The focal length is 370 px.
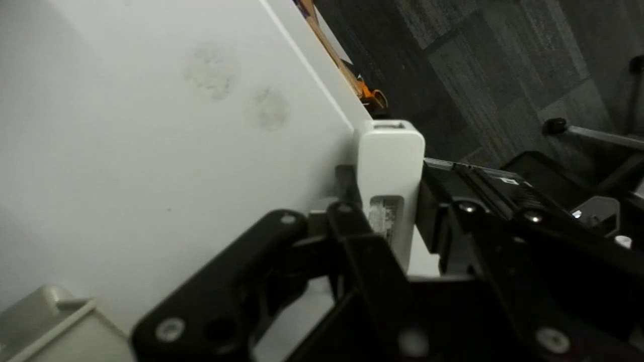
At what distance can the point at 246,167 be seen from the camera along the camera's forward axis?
0.173 meters

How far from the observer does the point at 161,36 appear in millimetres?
152

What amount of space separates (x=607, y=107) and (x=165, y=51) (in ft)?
6.469

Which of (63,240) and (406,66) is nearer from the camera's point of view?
(63,240)

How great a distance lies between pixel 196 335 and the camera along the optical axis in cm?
7.9

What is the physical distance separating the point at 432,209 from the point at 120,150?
14.3 cm

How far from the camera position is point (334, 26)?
57.20 inches

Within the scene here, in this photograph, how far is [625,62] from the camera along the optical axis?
1540mm

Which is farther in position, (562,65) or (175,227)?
(562,65)

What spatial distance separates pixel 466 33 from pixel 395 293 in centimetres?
161.1

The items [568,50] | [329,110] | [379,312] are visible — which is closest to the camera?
[379,312]

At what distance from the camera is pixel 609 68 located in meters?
1.548

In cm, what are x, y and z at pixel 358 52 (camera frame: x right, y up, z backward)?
(13.6, 50.6, -149.2)

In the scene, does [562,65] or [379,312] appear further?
[562,65]

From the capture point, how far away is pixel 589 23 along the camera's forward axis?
1.473 metres

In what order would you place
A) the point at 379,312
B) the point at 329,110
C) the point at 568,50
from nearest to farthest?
the point at 379,312
the point at 329,110
the point at 568,50

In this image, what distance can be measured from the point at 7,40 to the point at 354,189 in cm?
15.8

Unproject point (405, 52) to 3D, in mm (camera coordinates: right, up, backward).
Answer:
(327, 507, -1495)

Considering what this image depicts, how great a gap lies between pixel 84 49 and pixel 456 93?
1586 mm

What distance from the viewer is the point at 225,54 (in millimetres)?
154

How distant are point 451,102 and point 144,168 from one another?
1.571 m

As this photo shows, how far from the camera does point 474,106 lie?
1.590m

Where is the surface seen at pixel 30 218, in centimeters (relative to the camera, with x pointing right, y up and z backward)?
(-14.8, -2.1, -18.5)
